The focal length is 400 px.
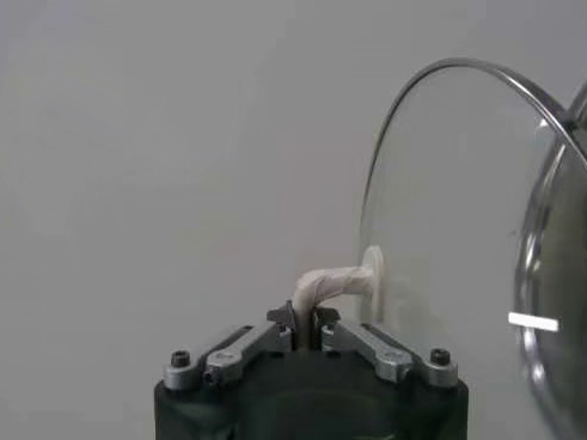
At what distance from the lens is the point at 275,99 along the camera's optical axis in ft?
1.834

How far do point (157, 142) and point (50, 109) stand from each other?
17.1cm

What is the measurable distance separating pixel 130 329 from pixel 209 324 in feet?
0.367

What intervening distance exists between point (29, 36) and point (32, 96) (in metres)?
0.087

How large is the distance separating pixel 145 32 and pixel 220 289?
1.271 ft

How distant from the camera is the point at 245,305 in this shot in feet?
1.806

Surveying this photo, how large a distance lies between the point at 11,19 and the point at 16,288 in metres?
0.396

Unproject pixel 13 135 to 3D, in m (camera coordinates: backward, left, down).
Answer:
(-0.562, 0.414, -0.124)

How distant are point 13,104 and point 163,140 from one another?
233 mm

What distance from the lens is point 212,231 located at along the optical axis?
559 mm

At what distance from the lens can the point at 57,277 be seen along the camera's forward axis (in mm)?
545

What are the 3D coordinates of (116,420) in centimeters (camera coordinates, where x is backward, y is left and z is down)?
(-52.6, 24.5, 27.6)

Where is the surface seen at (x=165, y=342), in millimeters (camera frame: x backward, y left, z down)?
(-542, 180, 172)

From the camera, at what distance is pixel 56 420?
20.49 inches

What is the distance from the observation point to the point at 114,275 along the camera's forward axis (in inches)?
21.76

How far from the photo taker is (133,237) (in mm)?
561

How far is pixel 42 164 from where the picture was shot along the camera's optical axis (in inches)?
22.09

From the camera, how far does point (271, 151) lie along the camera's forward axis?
55.6 centimetres
